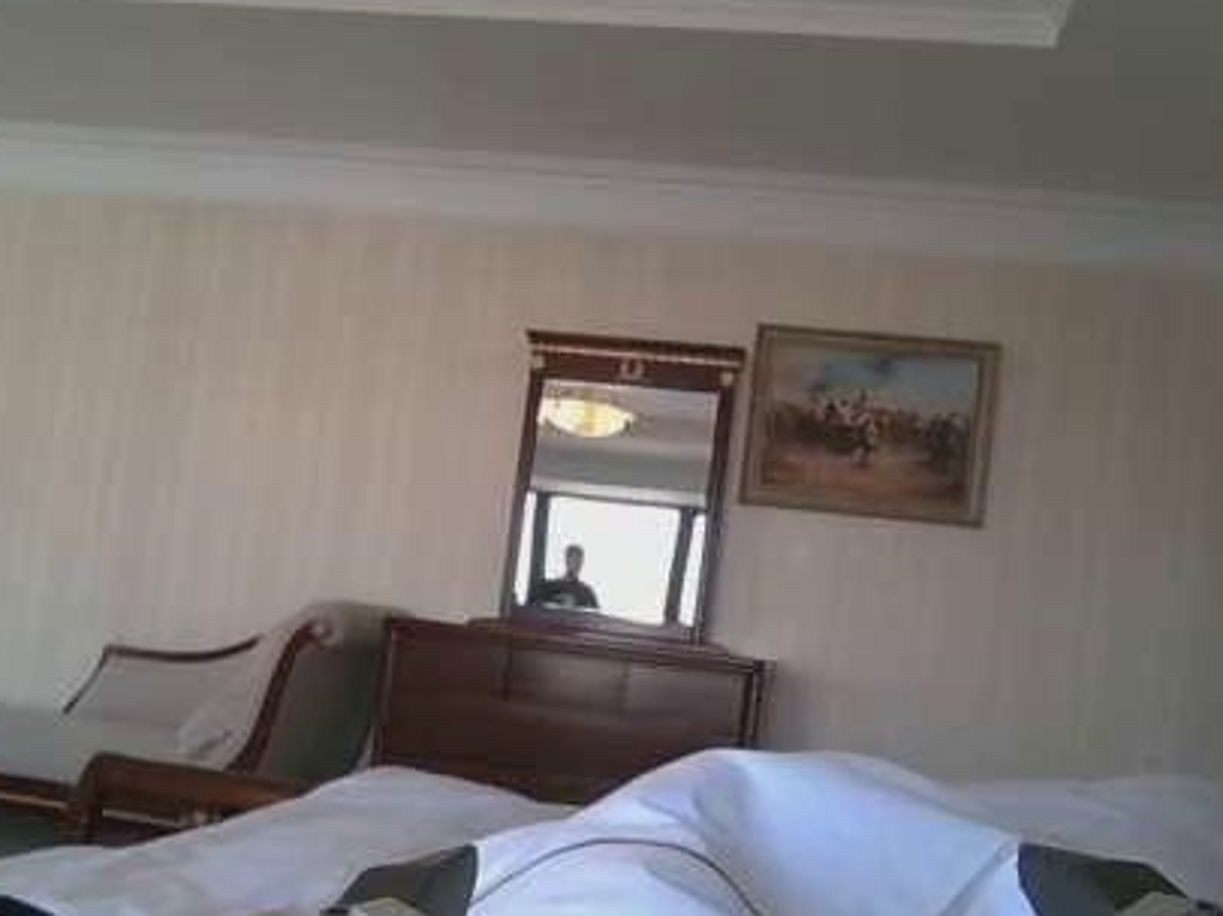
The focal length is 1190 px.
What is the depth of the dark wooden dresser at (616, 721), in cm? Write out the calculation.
Actual span ≈ 109.0 cm
Edge pixels: (385, 695), (756, 737)
Span in the image = √((756 − 385)² + (737 − 695)²) = 373 px
Depth = focal length × actual span ÷ span in the image = 1190 × 109.0 ÷ 373 = 347.7 cm
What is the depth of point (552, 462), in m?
3.881
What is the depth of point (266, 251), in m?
4.065
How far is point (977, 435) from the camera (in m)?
3.751
